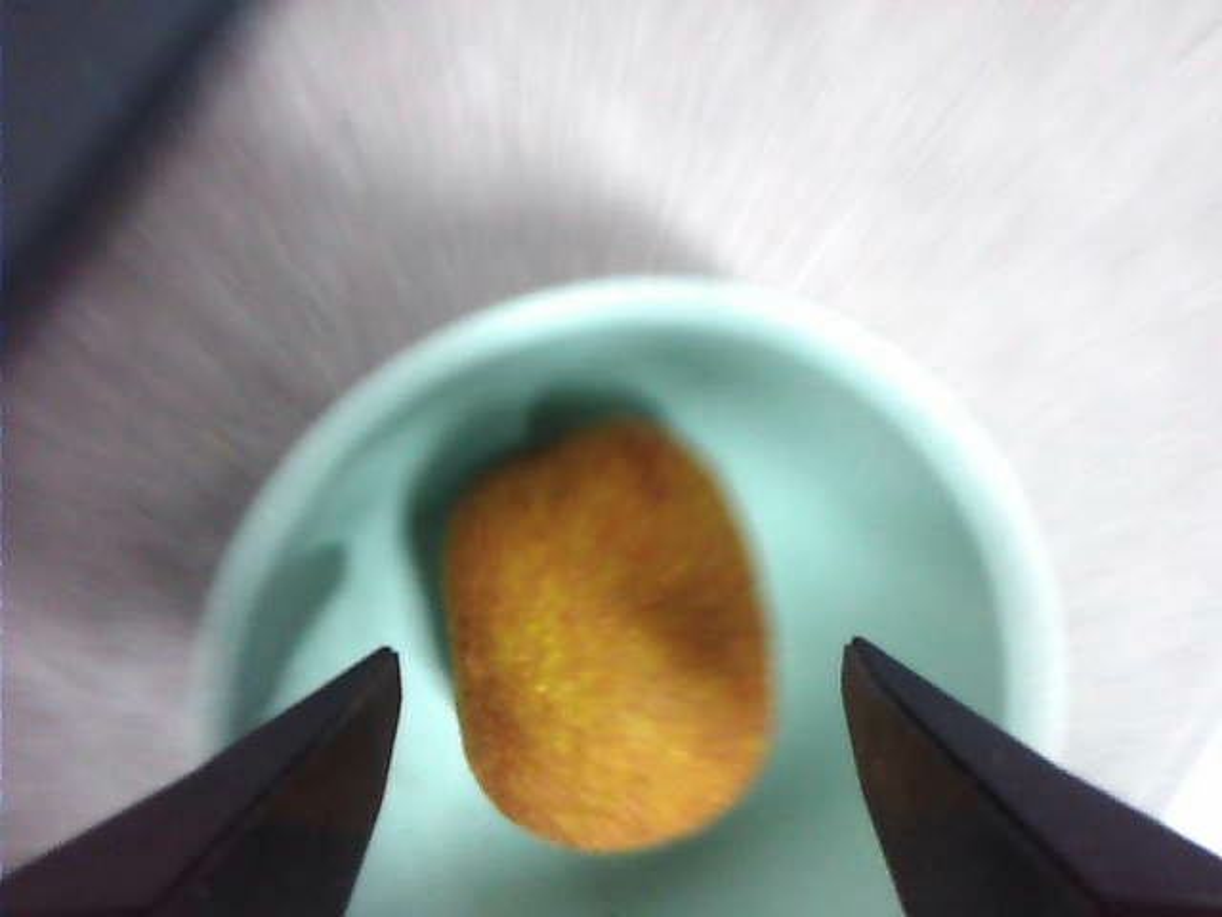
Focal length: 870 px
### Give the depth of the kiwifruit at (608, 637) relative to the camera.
0.129 m.

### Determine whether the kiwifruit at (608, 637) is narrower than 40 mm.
No.

